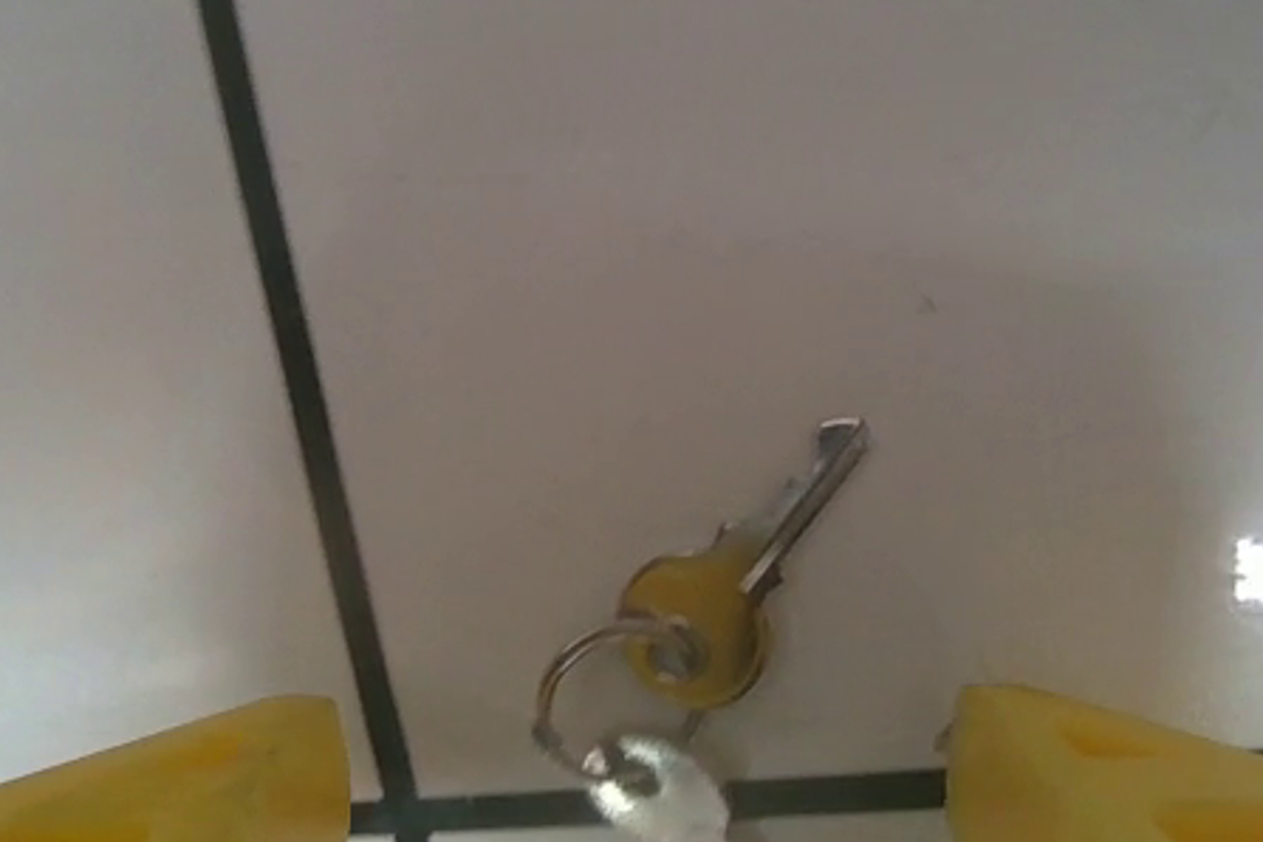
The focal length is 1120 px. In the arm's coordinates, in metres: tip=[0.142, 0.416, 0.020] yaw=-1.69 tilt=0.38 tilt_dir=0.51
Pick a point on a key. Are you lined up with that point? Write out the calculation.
Key: pixel (750, 555)
Where the gripper would land: (664, 704)
Gap right in the picture: about 0.007 m
Gap up in the picture: about 0.015 m
Picture right, in the arm's axes = (cos(yaw), sin(yaw)) = (cos(-1.69), sin(-1.69)) = (-0.119, -0.993)
Picture up, in the arm's axes = (-sin(yaw), cos(yaw)) = (0.993, -0.119)
Move = gap right * picture right + gap up * picture up = 0.007 * (-0.119, -0.993) + 0.015 * (0.993, -0.119) = (0.014, -0.009) m
New position = tip + move = (0.142, 0.416) + (0.014, -0.009) = (0.156, 0.407) m
Length of the move = sqrt(0.014^2 + (-0.009)^2) = 0.017 m
Lined up (within 0.02 m)? 0.017 < 0.02, so yes
